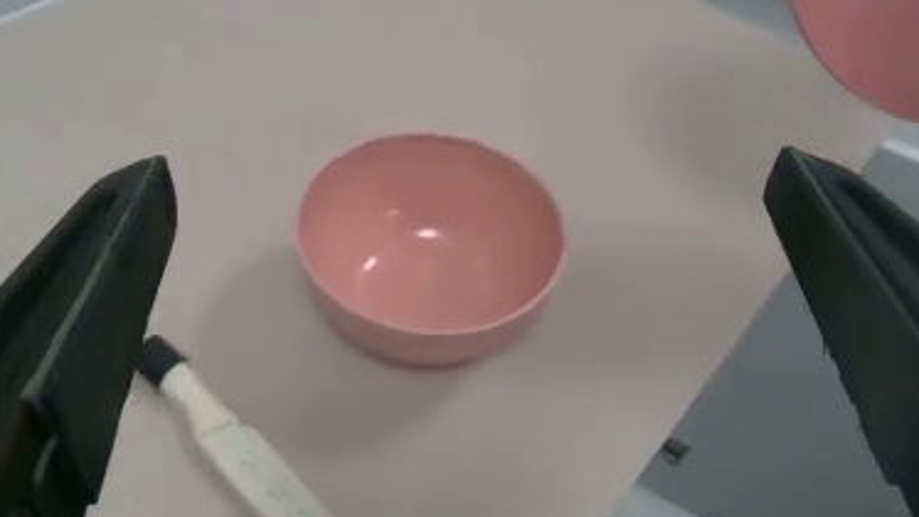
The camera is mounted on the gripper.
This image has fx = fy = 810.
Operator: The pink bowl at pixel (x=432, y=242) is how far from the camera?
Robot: About 49.9 cm.
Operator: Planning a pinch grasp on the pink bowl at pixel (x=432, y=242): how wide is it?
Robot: About 14.8 cm.
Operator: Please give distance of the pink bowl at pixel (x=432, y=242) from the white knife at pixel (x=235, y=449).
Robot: About 17.5 cm.
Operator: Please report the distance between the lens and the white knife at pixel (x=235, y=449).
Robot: About 39.3 cm.
